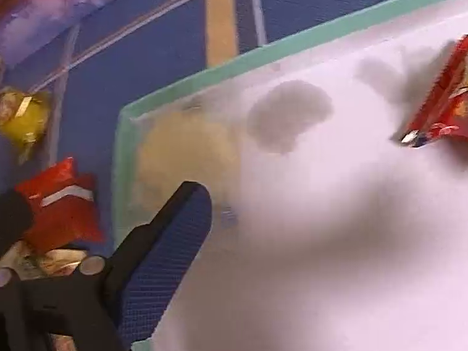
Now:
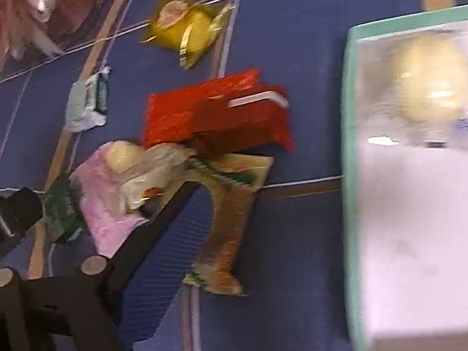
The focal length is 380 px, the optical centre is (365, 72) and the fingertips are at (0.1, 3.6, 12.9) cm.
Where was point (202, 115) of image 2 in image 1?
[26, 216]
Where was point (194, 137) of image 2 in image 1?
[21, 239]
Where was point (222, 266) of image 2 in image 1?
out of view
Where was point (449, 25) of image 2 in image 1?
[218, 85]
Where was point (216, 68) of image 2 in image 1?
[47, 158]
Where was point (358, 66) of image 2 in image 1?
[126, 153]
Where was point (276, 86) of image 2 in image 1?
[85, 175]
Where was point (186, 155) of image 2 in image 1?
[22, 256]
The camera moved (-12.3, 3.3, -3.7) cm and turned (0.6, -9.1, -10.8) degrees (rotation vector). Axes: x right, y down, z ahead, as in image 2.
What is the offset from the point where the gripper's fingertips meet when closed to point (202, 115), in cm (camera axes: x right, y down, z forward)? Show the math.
Match in image 1: (26, 216)
Lens distortion: too large to triangulate
Depth: about 26.0 cm
Right of the camera: about -11.9 cm
Down from the camera: about 3.2 cm
From the fingertips = (right, down, depth) - fingertips = (-11.9, 3.2, 26.0) - (0.1, 3.6, 12.9) = (-12.0, -0.4, 13.1) cm
Between the fingers? no
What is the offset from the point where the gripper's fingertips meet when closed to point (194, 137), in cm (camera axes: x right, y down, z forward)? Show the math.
Match in image 1: (21, 239)
Lens distortion: too large to triangulate
Depth: about 24.8 cm
Right of the camera: about -12.1 cm
Down from the camera: about 4.6 cm
From the fingertips = (right, down, depth) - fingertips = (-12.1, 4.6, 24.8) - (0.1, 3.6, 12.9) = (-12.2, 1.0, 11.9) cm
Between the fingers? no
